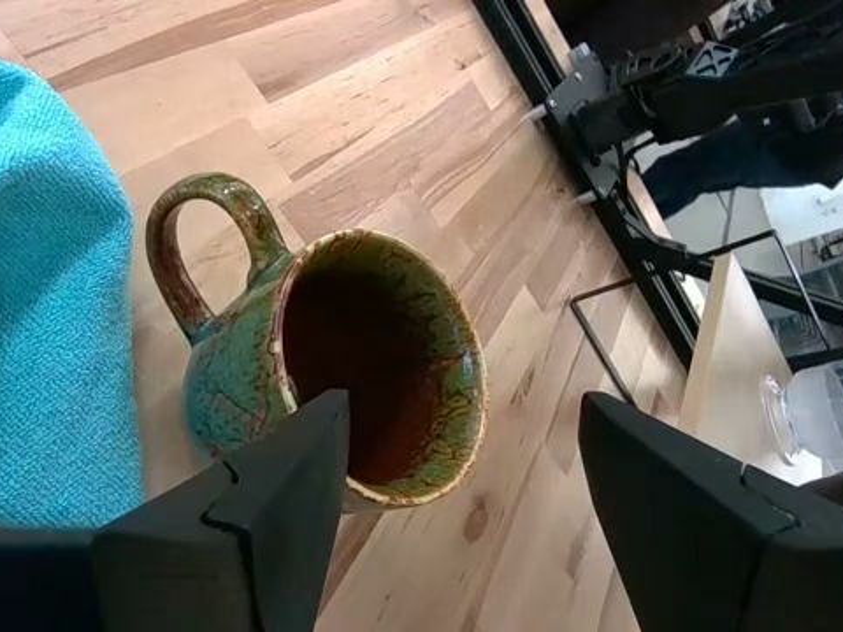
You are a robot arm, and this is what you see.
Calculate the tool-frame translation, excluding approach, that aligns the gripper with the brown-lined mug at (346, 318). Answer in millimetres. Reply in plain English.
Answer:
Aligning the claw with the brown-lined mug at (346, 318) in the gripper's own frame takes 46 millimetres to the left and 32 millimetres down.
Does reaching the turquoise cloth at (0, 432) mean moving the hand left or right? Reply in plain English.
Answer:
Relative to the end effector, the turquoise cloth at (0, 432) falls on the left.
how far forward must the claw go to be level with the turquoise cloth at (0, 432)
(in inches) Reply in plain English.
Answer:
The approach-axis offset between the TCP and the turquoise cloth at (0, 432) is 2.9 inches.
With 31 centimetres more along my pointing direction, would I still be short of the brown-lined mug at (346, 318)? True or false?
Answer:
false
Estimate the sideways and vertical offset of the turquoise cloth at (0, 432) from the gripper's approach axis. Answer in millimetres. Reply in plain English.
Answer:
To center the turquoise cloth at (0, 432) on the tool axis, the gripper moves 157 millimetres to the left and 48 millimetres down.
